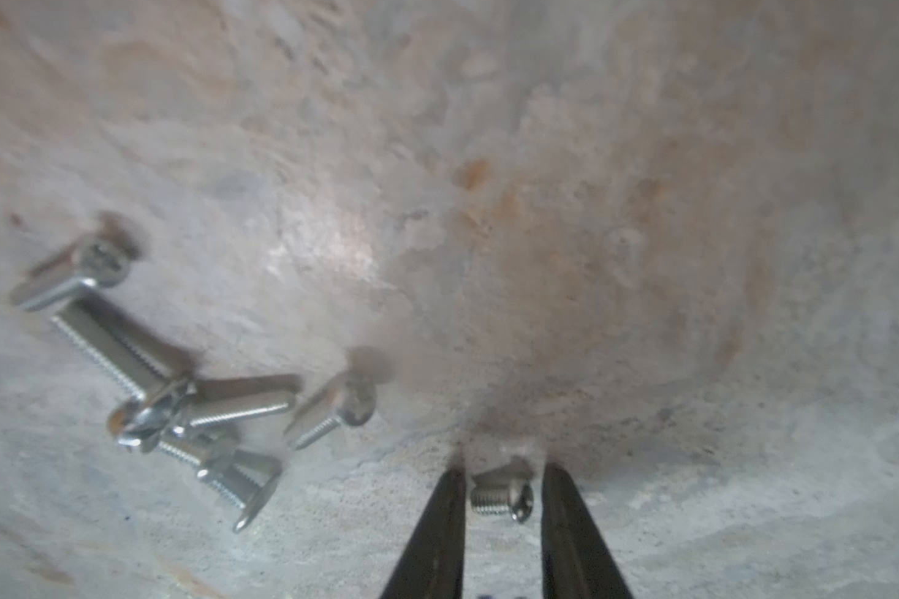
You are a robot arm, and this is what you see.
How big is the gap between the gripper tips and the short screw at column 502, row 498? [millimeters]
2 millimeters
